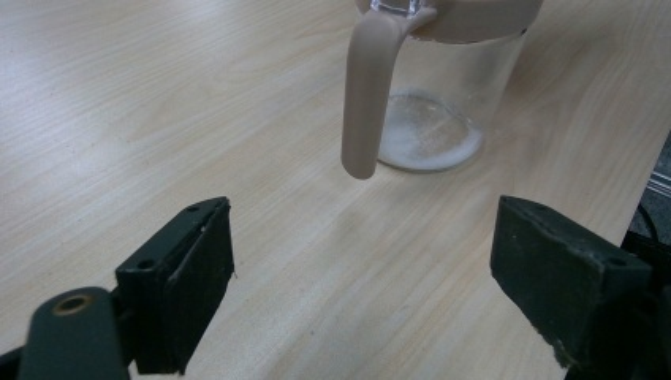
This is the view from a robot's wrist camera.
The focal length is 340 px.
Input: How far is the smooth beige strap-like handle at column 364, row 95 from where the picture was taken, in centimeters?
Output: About 12.8 cm from the camera.
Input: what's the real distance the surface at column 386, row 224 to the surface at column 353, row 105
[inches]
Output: Roughly 2.5 in.
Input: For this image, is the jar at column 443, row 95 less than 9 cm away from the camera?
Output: no
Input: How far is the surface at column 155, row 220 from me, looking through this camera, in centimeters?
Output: Approximately 17.0 cm.
